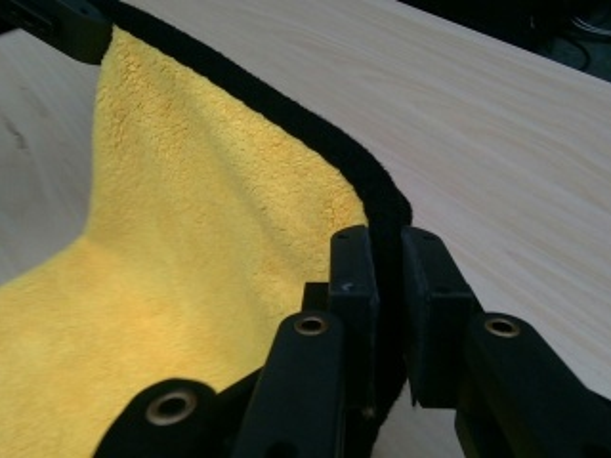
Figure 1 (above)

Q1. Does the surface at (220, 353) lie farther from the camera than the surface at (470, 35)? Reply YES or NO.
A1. NO

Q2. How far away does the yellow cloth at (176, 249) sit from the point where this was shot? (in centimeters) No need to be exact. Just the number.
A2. 20

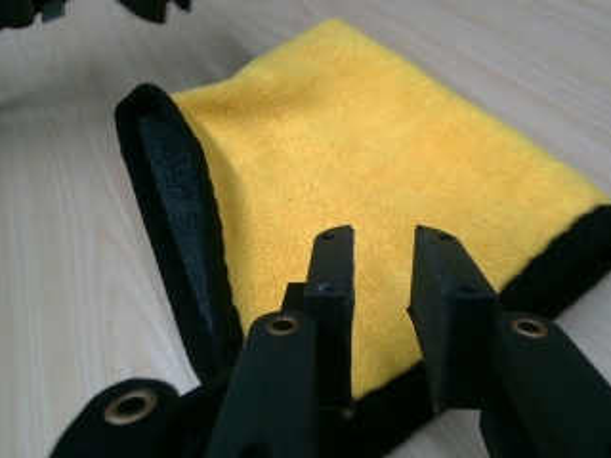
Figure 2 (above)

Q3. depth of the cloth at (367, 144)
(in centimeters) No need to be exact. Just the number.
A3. 20

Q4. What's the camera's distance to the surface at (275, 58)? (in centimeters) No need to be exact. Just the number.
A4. 24

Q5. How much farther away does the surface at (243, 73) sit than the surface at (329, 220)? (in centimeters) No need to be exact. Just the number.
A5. 6

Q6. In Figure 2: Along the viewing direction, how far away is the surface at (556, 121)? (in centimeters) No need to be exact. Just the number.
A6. 18

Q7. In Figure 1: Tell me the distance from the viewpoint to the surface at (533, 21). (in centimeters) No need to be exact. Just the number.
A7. 142

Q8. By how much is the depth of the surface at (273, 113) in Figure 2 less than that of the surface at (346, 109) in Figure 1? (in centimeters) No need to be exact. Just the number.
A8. 7

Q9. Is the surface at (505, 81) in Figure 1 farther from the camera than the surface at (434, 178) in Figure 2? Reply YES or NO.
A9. YES

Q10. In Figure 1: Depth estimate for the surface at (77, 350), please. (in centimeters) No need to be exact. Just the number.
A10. 20

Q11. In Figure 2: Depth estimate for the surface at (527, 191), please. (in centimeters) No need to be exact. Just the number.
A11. 16

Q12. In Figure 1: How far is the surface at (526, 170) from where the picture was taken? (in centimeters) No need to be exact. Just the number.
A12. 24

